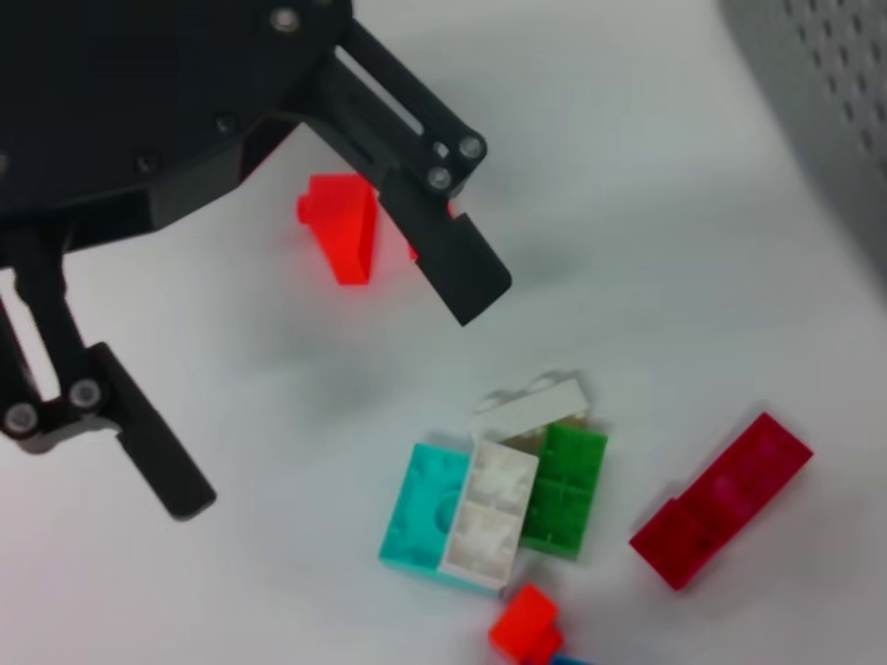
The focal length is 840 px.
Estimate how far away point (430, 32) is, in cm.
30.2
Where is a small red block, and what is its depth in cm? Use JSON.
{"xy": [524, 633], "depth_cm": 19.1}
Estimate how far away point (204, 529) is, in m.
0.226
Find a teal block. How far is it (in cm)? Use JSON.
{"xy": [413, 543], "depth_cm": 20.5}
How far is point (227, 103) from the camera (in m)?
0.143
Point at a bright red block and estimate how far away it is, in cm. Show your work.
Pixel: (697, 522)
Endpoints: (653, 567), (787, 433)
Size in pixels = sqrt((787 - 653)**2 + (567 - 433)**2) = 190 px
True size ~ 4.8 cm
Depth = focal length * true size / size in pixels = 840 * 4.8 / 190 = 21.2 cm
